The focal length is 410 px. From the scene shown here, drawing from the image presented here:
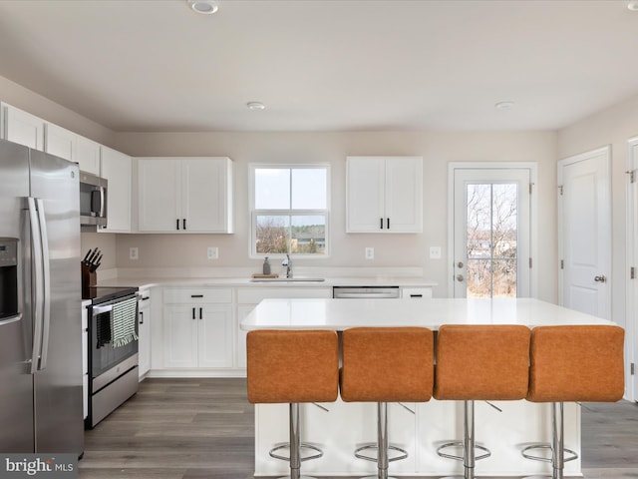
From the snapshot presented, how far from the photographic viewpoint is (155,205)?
14.1 ft

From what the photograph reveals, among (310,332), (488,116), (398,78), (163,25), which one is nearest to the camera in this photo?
(310,332)

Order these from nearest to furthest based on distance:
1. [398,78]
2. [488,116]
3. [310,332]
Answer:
[310,332] < [398,78] < [488,116]

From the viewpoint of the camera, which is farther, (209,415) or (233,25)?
(209,415)

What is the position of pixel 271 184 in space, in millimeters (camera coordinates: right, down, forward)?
(-531, -620, 4633)

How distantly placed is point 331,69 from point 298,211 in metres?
2.01

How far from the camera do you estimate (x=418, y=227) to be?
4324 millimetres

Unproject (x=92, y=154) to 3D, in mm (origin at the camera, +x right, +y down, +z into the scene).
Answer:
(-1941, -729, 3539)

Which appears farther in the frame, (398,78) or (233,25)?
(398,78)

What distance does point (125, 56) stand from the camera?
104 inches

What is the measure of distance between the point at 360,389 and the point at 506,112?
313 cm

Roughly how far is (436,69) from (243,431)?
286cm

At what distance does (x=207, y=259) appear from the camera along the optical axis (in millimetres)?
4617

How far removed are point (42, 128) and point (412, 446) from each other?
3.16 m

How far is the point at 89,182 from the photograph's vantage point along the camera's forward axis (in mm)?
3211

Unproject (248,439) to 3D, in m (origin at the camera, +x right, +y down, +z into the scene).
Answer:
(-0.47, 1.35, 2.79)

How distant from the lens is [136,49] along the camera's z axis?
254cm

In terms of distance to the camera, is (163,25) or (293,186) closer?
(163,25)

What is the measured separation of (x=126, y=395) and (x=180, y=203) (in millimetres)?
1896

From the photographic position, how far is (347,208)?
4367mm

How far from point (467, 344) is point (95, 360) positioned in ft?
8.22

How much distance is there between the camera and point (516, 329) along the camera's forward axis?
1892 mm

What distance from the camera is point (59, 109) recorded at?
12.0 ft
